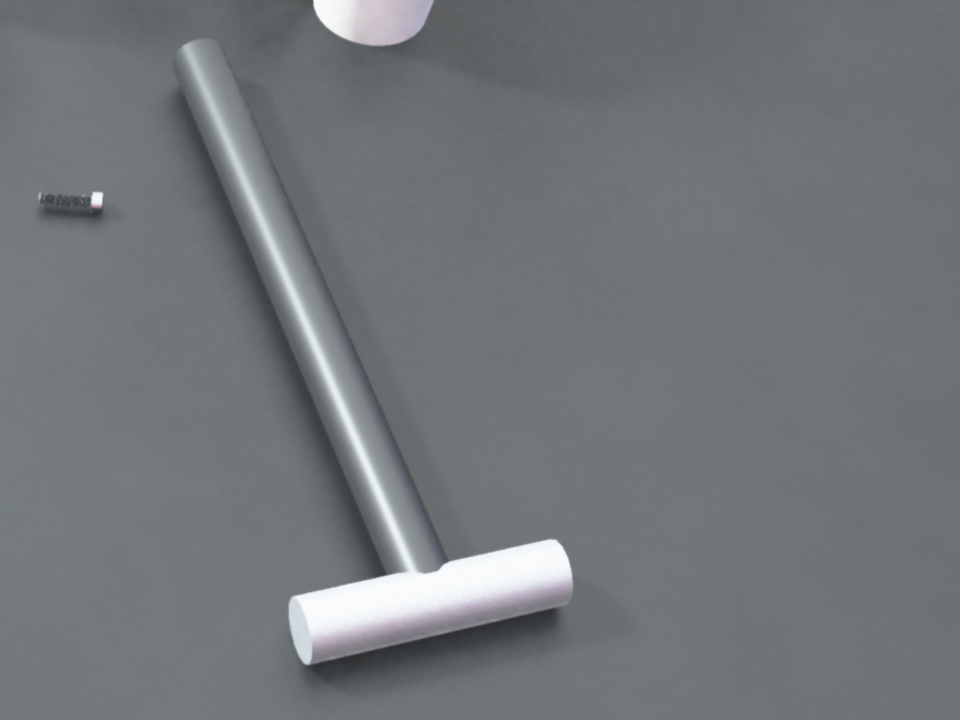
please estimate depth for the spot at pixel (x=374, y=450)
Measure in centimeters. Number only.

104.8

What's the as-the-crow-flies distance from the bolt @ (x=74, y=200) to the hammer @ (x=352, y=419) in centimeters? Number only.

17.5

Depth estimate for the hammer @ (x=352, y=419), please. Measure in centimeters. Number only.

105.7

